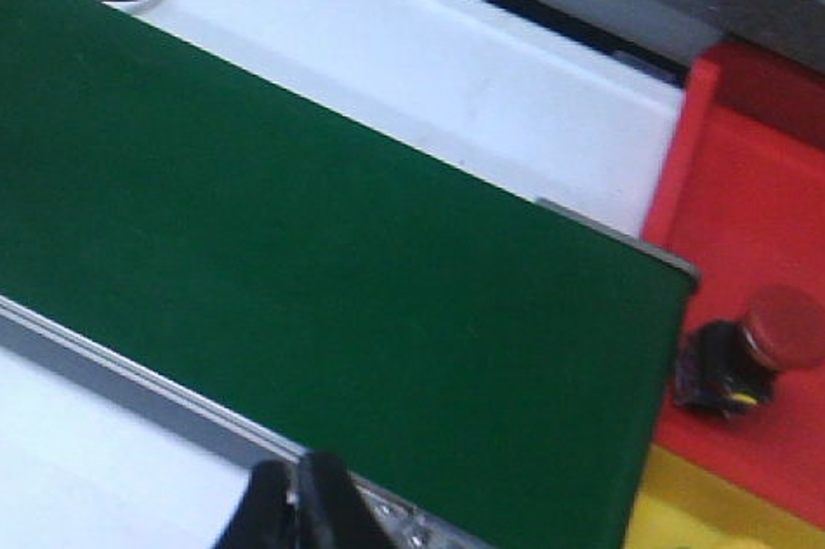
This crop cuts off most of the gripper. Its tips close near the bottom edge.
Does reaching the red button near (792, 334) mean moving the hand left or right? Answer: Right.
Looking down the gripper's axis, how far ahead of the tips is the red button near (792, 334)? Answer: Around 0.236 metres.
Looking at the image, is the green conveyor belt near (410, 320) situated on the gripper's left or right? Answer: Right.
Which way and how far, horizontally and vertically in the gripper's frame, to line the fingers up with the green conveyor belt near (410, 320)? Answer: 0.043 metres to the right / 0.063 metres down.
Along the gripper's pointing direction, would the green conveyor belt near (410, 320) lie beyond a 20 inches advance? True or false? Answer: False.
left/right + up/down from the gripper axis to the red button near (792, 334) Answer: 0.203 metres to the right / 0.072 metres down.
